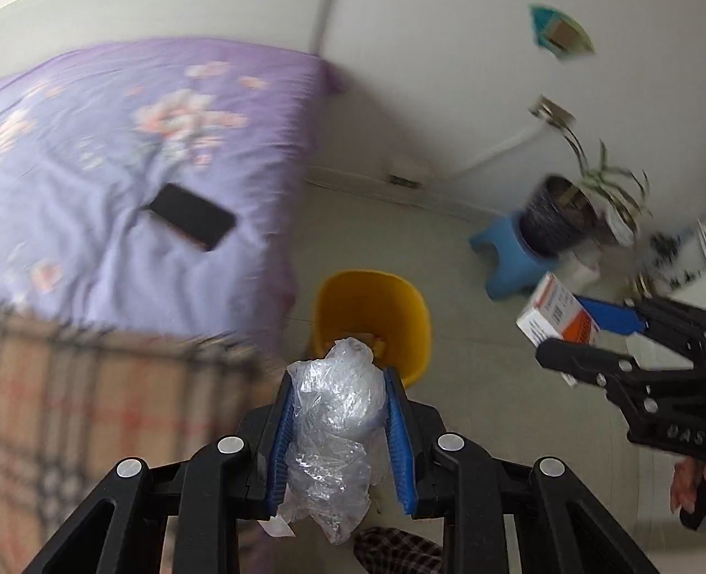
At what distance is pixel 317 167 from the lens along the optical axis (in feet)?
3.77

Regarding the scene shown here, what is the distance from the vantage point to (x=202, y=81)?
0.62 m

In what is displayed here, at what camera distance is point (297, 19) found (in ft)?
2.18

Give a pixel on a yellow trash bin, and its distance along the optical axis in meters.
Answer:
(370,313), 0.762 meters

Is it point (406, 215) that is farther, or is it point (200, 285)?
point (406, 215)

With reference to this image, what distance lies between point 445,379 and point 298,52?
3.377ft

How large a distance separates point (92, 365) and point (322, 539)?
0.82 meters

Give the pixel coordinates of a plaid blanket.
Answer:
(39, 401)

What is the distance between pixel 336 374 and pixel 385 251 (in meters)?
1.07

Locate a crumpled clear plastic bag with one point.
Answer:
(335, 428)

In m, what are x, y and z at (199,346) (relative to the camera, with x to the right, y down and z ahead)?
(-0.079, 0.030, 0.161)

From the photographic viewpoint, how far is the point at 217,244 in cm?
46.7

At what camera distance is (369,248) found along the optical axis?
1.15m

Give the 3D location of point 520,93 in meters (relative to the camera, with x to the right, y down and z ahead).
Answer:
(0.510, -0.582, 0.815)

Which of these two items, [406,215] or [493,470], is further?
[406,215]

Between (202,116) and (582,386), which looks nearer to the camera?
(202,116)

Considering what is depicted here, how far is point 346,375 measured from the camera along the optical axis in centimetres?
10.7

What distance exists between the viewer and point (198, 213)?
0.48 metres

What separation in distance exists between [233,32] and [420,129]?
2.092ft

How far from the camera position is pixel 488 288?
46.29 inches
